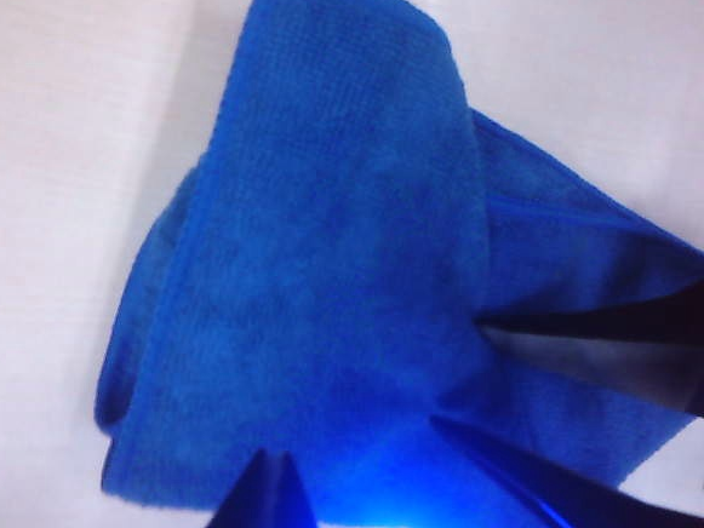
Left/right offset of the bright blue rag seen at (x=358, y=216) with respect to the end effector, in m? 0.018 m to the right
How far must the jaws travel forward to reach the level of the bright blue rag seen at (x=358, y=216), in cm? ~8.3 cm
